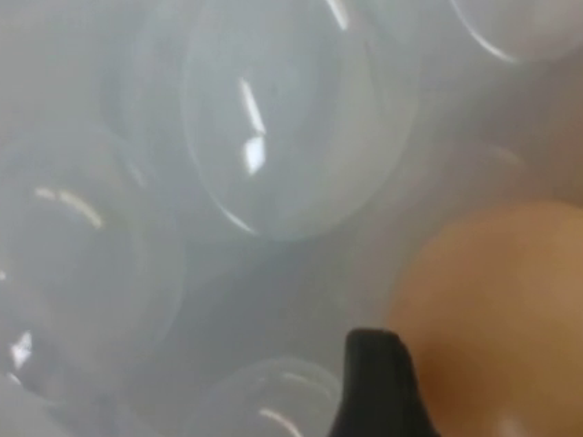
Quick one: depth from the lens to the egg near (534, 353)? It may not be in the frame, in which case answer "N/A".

4.6 in

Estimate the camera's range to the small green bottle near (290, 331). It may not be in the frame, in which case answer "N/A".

N/A

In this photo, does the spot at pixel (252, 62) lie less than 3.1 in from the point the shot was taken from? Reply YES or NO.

NO

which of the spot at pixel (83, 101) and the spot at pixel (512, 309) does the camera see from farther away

The spot at pixel (83, 101)

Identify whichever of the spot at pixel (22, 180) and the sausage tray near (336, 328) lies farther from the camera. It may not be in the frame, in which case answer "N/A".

N/A

